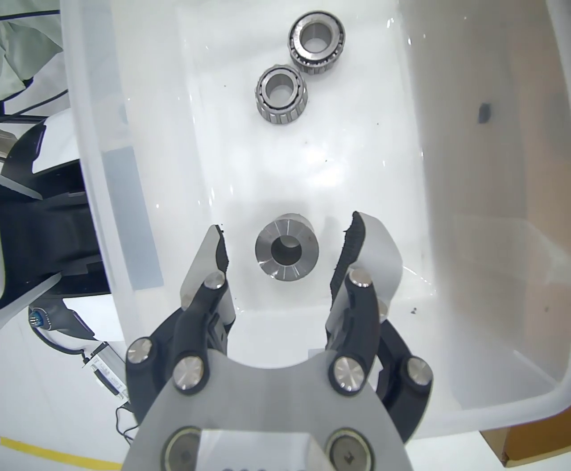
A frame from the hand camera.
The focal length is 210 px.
(1) Which one is closer to the lens, the spot at pixel (153, 428) or the spot at pixel (397, 266), in this image?
(a) the spot at pixel (397, 266)
(b) the spot at pixel (153, 428)
Solution: b
(2) Give me the depth of the spot at pixel (186, 236).
(a) 18.5 cm
(b) 8.5 cm
(c) 3.9 cm
Solution: a
(3) What depth would a depth sensor at the camera report for the spot at pixel (257, 95)?
(a) 14.8 cm
(b) 25.0 cm
Solution: a
(4) How much more distant from the viewpoint is the spot at pixel (246, 355) than the spot at pixel (196, 309)?
(a) 11.6 cm
(b) 6.7 cm
Solution: a
(5) Measure the straight-line distance from the spot at pixel (186, 236) to the spot at pixel (153, 428).
(a) 31.5 cm
(b) 65.2 cm
(c) 15.2 cm
(d) 7.4 cm
Solution: c
